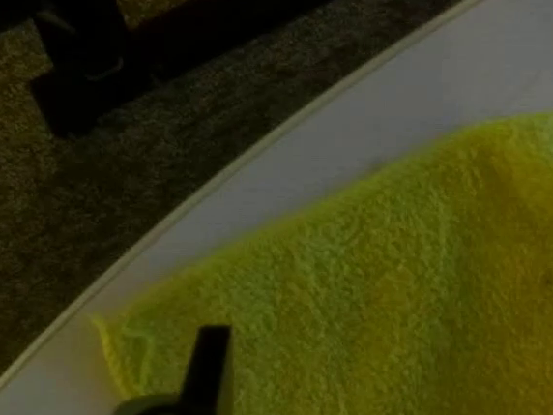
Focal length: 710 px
> What's the depth of point (492, 38) in this frame? In cm, please.
Roughly 20.7 centimeters.
> From this vantage point, how far off is the green towel at (403, 285)? In cm, please.
Roughly 21.2 centimeters.
> What's the range from the camera to point (48, 395)? In cm, please.
Roughly 22.0 centimeters.
> If I'm looking through this camera, how far away is point (449, 359)? In cm, please.
Roughly 21.5 centimeters.
> How far does the camera sit from point (517, 242)? In cm, please.
Roughly 21.2 centimeters.
> Say the depth of point (477, 187). In cm, please.
Roughly 20.9 centimeters.
> For this image, determine the depth of point (363, 329). In cm, please.
Roughly 21.5 centimeters.
> How far back from the lens is point (449, 95)? In cm, please.
Roughly 20.9 centimeters.
